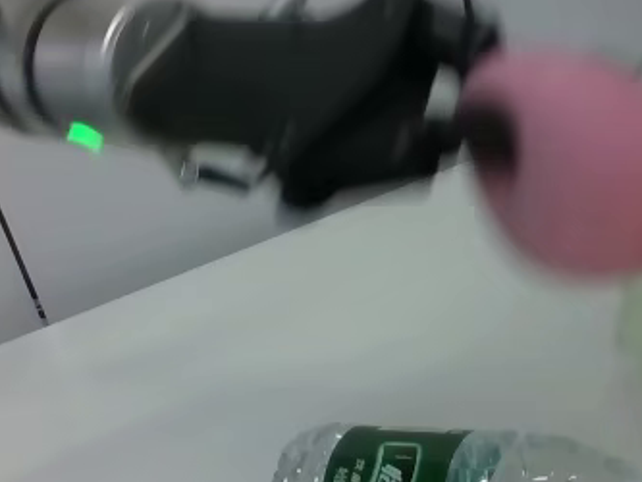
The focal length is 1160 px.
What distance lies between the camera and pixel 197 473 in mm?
602

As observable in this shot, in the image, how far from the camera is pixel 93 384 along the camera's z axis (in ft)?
2.482

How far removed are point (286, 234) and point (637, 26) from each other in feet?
1.075

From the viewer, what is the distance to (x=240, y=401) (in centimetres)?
67.0

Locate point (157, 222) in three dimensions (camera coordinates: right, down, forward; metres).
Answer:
(-0.129, -0.014, 0.927)

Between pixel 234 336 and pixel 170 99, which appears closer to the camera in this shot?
pixel 170 99

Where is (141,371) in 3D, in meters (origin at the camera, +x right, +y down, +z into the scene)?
(-0.116, 0.084, 0.755)

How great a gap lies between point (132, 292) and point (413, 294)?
278mm

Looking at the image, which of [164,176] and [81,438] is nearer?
[81,438]

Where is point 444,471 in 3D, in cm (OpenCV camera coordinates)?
(4.6, 8.6, 42.8)

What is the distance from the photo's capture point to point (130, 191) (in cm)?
91.4

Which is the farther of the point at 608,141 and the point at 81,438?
the point at 81,438

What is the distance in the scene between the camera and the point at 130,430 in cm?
67.4

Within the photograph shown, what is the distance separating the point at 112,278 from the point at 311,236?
16.0 centimetres

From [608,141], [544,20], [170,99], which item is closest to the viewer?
[608,141]

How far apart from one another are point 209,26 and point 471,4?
1.883 ft

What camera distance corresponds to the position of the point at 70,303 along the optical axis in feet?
3.022

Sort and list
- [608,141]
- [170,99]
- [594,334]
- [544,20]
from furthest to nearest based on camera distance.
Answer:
1. [544,20]
2. [594,334]
3. [170,99]
4. [608,141]

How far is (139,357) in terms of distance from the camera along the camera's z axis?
2.553ft

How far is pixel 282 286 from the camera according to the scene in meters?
0.832

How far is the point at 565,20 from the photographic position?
837mm

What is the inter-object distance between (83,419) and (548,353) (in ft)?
0.934

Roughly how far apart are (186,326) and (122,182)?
157mm
